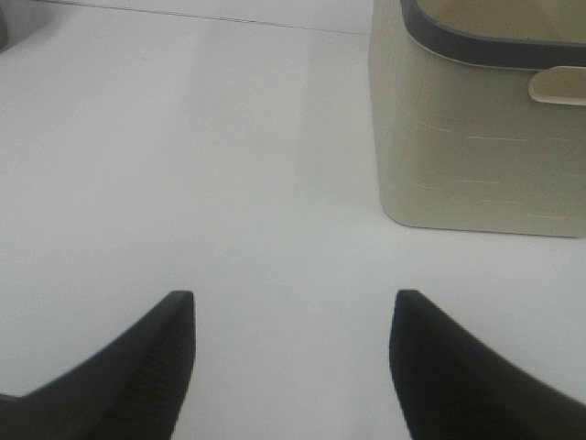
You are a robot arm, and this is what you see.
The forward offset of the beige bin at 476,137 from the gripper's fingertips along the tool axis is 240 mm.
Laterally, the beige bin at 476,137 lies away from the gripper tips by 144 mm to the right.
